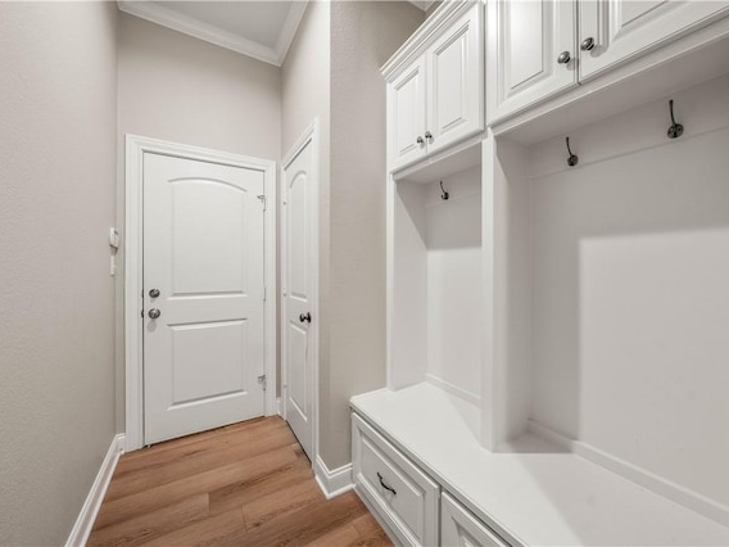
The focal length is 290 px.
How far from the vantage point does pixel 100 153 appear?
160 centimetres

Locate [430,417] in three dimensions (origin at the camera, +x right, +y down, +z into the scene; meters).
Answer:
(0.32, 0.71, 1.44)

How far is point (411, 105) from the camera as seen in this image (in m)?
1.56

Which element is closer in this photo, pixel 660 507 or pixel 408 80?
pixel 660 507

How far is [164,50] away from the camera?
2067 mm

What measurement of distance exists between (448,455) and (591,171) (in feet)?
3.99

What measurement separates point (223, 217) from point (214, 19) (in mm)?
1431

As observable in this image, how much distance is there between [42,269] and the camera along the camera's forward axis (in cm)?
99

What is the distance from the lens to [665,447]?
3.15ft

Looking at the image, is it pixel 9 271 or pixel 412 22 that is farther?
pixel 412 22

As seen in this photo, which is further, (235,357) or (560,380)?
(235,357)

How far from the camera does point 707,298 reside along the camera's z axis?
0.88 metres

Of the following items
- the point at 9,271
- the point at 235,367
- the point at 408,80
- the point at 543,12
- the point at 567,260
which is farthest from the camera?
the point at 235,367

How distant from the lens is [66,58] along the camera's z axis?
116 cm

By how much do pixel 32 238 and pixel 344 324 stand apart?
1271 millimetres

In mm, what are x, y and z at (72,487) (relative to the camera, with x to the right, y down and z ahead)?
(-1254, 916, 1207)

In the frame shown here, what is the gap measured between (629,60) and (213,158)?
233 centimetres

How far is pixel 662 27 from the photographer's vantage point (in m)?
0.75

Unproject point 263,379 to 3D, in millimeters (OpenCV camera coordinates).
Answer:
(-844, 879, 2391)

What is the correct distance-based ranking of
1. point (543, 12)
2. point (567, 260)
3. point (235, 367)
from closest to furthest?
point (543, 12) → point (567, 260) → point (235, 367)

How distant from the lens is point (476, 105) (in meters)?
1.19

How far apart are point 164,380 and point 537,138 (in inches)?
104

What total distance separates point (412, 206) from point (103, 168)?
6.02 feet
